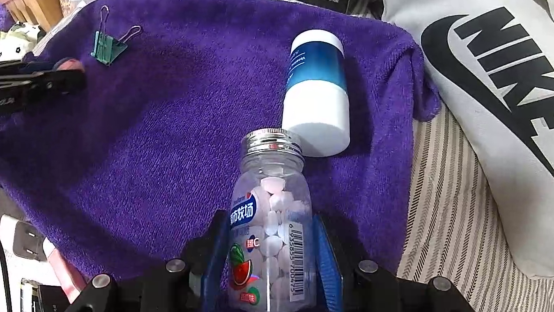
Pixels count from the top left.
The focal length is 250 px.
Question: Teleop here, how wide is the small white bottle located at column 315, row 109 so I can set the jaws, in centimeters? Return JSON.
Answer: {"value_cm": 3}

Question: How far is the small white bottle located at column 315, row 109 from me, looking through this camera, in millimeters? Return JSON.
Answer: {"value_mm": 115}

